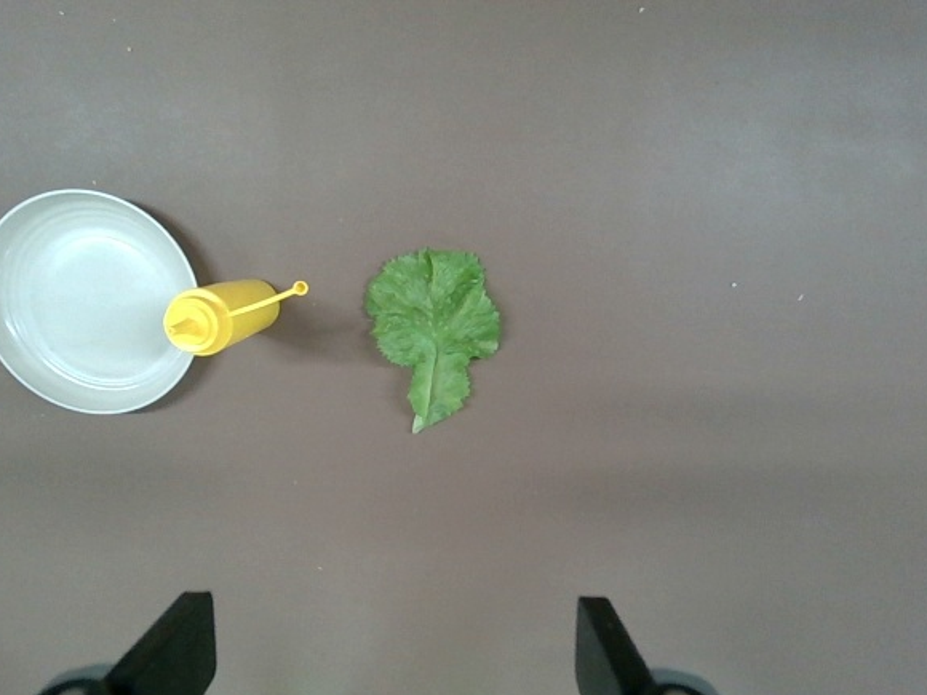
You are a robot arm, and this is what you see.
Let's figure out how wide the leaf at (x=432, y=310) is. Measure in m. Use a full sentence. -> The width of the leaf at (x=432, y=310) is 0.107 meters.
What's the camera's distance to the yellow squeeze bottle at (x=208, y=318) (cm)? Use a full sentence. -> The estimated depth of the yellow squeeze bottle at (x=208, y=318) from the camera is 41.9 centimeters.
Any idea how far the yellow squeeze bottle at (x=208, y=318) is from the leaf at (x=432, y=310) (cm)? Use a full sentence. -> The segment joining the yellow squeeze bottle at (x=208, y=318) and the leaf at (x=432, y=310) has a length of 20.3 centimeters.
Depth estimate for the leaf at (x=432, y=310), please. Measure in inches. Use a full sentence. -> The leaf at (x=432, y=310) lies at roughly 21.8 inches from the camera.
